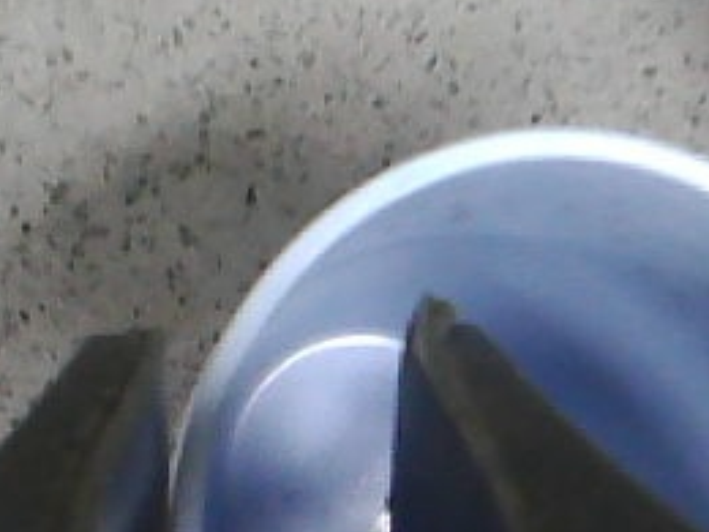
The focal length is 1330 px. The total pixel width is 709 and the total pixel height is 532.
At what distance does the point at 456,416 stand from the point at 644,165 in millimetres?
45

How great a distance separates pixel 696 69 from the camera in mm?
256

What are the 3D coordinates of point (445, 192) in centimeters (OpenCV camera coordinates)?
(1.0, -0.8, 14.2)

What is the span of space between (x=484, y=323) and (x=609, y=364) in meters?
0.02

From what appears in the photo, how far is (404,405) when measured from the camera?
0.12 m

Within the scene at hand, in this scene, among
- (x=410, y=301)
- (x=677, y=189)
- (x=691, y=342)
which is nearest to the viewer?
(x=677, y=189)

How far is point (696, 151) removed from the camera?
25.4 centimetres

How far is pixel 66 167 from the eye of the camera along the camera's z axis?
0.23 meters

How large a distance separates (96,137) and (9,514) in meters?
0.15

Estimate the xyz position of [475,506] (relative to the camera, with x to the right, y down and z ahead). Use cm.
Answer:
(0.8, 1.6, 9.6)

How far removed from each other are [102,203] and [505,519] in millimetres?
153

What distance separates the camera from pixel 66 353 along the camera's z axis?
0.744ft

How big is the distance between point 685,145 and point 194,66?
93 mm

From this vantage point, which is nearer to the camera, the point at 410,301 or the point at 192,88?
the point at 410,301

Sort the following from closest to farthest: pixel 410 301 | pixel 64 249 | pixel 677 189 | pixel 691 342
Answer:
pixel 677 189, pixel 691 342, pixel 410 301, pixel 64 249

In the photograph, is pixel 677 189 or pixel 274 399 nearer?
pixel 677 189

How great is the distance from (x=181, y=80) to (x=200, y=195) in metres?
0.02

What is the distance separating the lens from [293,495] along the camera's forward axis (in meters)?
0.20

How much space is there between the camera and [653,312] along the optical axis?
164mm

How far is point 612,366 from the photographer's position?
0.18 metres

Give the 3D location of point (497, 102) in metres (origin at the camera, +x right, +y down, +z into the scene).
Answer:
(0.027, -0.030, 0.247)

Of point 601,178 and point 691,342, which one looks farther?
point 691,342

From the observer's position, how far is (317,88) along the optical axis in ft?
0.79
